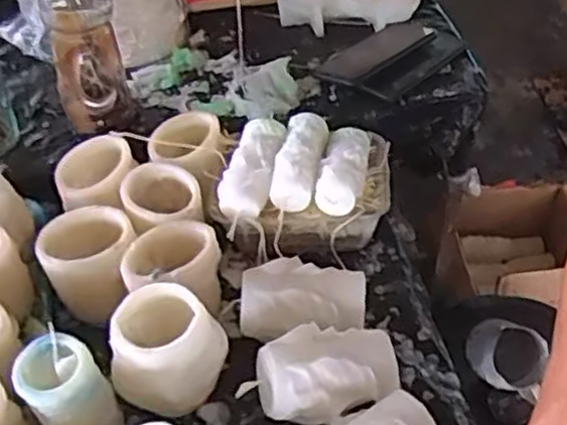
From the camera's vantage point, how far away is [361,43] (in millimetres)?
859

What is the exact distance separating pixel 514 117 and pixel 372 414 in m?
1.400

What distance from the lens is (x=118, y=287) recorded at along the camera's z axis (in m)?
0.659

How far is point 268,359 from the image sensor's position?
0.577 m

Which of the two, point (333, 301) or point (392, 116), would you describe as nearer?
point (333, 301)

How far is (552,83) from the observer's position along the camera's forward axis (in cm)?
190.5

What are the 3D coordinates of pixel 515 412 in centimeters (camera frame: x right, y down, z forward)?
(32.1, 27.7, 96.9)

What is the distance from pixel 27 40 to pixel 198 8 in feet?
0.656

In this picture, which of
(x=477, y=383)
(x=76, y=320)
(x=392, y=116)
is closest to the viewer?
(x=76, y=320)

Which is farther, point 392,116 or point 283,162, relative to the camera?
point 392,116

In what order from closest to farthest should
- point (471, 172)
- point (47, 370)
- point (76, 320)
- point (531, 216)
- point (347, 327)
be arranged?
point (47, 370)
point (347, 327)
point (76, 320)
point (471, 172)
point (531, 216)

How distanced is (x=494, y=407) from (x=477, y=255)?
502mm

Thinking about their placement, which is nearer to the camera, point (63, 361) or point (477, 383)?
point (63, 361)

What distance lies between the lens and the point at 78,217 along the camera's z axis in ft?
2.137

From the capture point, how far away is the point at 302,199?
649 millimetres

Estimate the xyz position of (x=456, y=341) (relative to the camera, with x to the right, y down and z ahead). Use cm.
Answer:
(26.1, 19.4, 105.6)

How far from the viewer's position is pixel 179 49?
855 mm

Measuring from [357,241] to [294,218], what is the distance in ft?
0.273

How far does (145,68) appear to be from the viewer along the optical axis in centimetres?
83.5

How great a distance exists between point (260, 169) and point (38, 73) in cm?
32.5

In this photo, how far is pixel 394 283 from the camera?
26.91 inches

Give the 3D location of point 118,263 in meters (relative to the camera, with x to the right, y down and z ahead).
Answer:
(-0.131, 0.040, 0.632)
